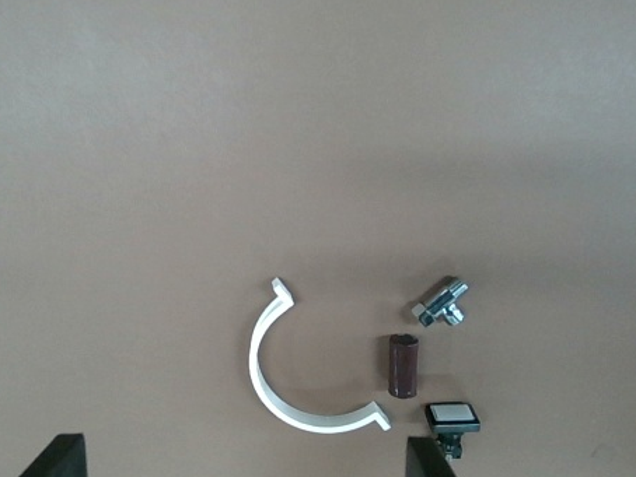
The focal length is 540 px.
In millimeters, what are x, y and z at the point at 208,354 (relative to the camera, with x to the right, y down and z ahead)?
(-116, 123, 563)

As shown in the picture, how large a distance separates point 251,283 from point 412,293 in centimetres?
16.5

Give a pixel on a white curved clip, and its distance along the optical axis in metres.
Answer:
[280,406], 0.567 metres

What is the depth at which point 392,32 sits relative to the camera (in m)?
0.508

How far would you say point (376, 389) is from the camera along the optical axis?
0.583 m

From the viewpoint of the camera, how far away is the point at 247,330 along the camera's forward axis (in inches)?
22.05

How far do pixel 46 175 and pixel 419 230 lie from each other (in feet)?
1.213

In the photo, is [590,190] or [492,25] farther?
[590,190]

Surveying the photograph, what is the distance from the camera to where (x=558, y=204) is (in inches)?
21.74

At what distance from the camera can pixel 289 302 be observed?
533 mm

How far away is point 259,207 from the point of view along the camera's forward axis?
53.4cm

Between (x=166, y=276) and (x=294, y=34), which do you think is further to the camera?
(x=166, y=276)

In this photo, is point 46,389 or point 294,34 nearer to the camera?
point 294,34

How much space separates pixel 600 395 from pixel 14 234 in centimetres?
63.9

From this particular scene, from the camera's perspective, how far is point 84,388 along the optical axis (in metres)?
0.562

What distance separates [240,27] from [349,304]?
0.287 metres

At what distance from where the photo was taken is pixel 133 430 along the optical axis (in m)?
0.576

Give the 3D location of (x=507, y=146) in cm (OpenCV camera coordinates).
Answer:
(18.1, -8.8, 53.7)
